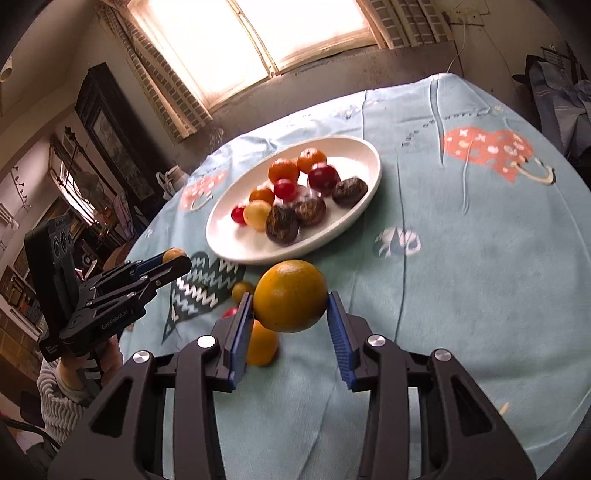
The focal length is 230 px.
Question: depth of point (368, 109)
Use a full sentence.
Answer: Looking through the camera, point (368, 109) is about 396 millimetres away.

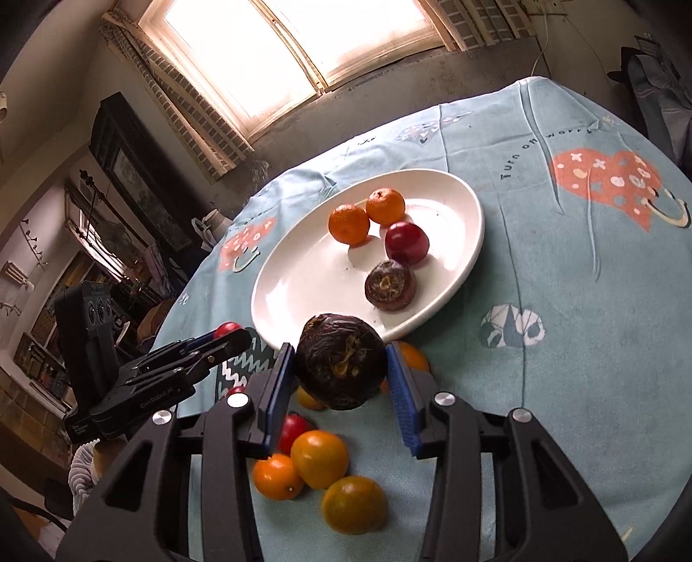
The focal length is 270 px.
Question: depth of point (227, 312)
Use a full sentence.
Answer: Looking through the camera, point (227, 312) is about 378 millimetres away.

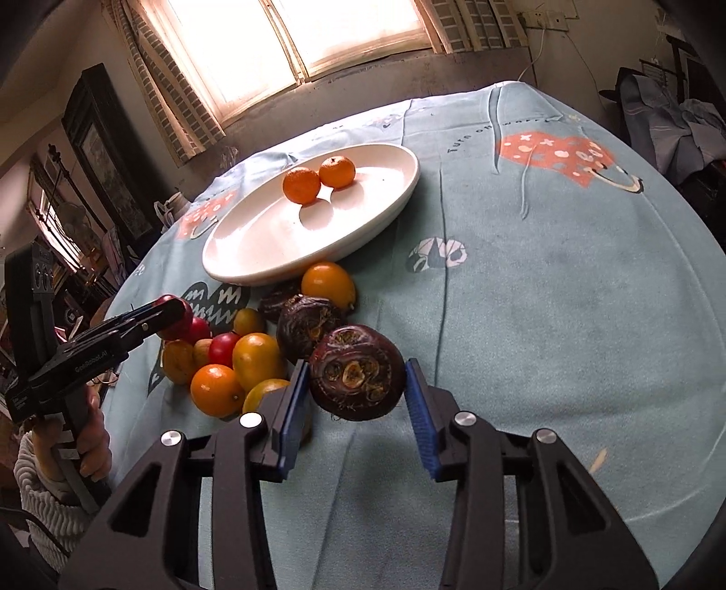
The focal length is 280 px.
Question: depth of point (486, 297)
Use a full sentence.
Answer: Looking through the camera, point (486, 297) is about 152 millimetres away.

